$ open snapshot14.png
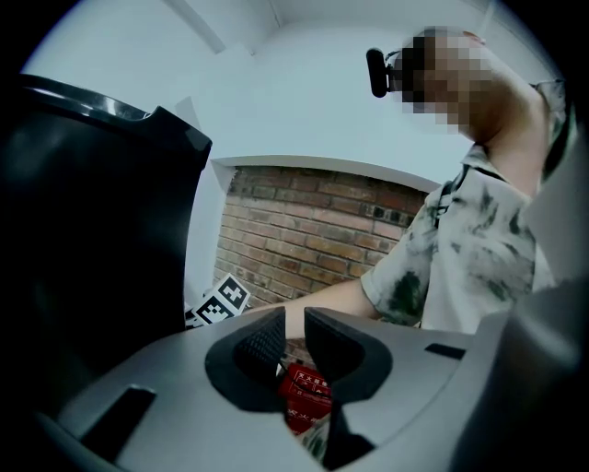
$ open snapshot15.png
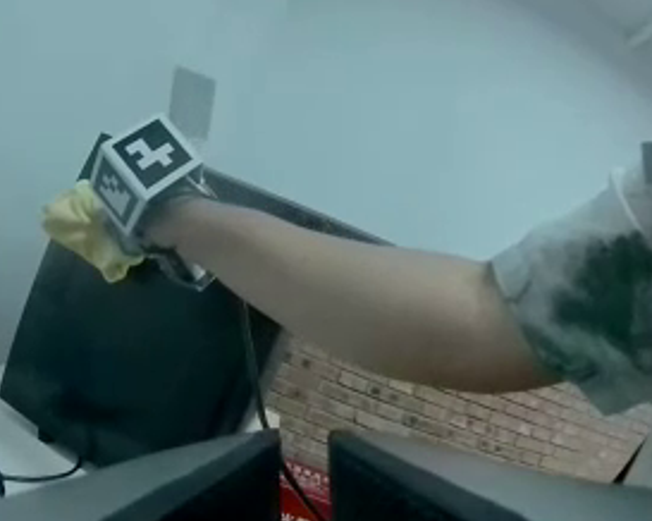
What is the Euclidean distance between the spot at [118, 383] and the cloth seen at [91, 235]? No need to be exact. about 22 cm
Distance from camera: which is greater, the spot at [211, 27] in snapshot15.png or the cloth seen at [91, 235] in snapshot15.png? the spot at [211, 27] in snapshot15.png
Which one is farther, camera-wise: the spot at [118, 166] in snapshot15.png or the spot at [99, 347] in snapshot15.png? the spot at [99, 347] in snapshot15.png
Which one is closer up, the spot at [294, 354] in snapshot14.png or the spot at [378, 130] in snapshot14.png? the spot at [378, 130] in snapshot14.png
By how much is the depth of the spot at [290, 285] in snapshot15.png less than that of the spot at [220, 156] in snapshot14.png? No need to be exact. 26 cm
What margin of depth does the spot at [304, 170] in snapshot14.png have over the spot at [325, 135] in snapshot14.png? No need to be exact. about 17 cm
